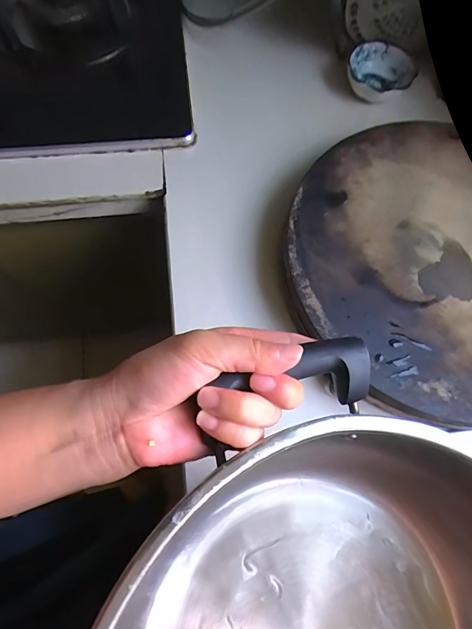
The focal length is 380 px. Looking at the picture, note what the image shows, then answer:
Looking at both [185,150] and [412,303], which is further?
[185,150]

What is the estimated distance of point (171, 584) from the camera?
27.7 centimetres

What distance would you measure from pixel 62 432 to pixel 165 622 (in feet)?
0.585

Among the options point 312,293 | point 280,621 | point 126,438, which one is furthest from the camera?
point 312,293

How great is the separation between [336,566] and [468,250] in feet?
1.211

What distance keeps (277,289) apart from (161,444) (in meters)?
0.418

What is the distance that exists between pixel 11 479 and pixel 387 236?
431 millimetres

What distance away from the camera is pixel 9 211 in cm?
52.1

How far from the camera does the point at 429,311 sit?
0.426 m

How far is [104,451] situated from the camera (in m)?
0.199

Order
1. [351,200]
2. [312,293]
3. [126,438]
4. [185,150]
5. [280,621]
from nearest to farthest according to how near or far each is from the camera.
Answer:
[126,438] → [280,621] → [312,293] → [351,200] → [185,150]

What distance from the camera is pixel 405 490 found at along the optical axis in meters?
0.307

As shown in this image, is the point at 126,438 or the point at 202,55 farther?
the point at 202,55

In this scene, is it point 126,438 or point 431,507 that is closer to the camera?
point 126,438

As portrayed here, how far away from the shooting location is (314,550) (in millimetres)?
311

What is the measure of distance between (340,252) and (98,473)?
1.123 feet

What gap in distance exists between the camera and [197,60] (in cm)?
54.9

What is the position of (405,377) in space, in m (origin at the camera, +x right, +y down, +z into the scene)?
(0.177, 0.066, 0.398)

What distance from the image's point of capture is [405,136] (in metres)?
0.497

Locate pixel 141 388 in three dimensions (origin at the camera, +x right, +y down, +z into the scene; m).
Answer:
(-0.048, 0.037, 0.192)

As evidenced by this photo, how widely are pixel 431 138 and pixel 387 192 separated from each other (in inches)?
4.29

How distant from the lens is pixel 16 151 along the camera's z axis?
0.503 meters

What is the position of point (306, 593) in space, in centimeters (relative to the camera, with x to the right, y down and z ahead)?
(5.6, 22.3, 30.3)
